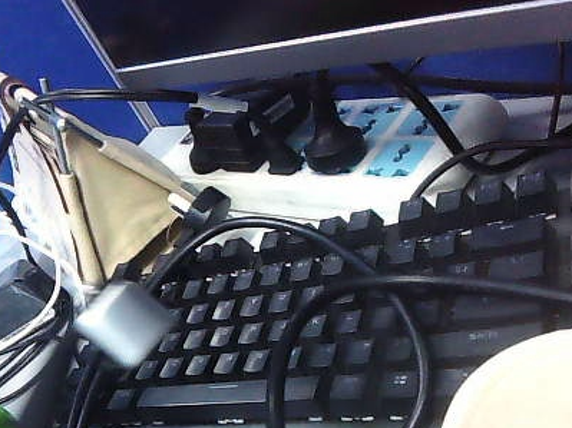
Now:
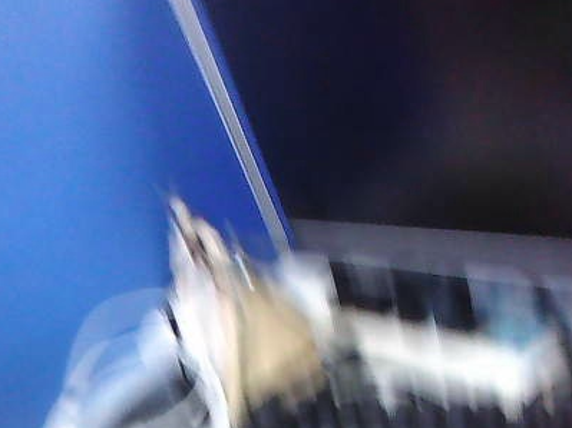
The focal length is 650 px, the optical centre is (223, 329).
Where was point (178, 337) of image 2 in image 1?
[21, 227]
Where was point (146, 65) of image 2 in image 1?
out of view
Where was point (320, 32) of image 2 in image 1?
out of view
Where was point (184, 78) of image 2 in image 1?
out of view
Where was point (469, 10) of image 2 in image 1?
out of view
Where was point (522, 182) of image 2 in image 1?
out of view
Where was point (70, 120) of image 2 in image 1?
out of view
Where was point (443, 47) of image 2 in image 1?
out of view
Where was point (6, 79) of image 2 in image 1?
out of view
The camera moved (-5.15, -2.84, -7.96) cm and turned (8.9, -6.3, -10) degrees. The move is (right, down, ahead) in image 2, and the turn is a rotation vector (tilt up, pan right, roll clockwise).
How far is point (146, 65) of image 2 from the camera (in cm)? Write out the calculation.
Match in image 1: out of view, so can't triangulate
Depth ≈ 67.3 cm
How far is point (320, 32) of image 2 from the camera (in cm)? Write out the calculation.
Match in image 1: out of view, so can't triangulate
Depth ≈ 37.1 cm
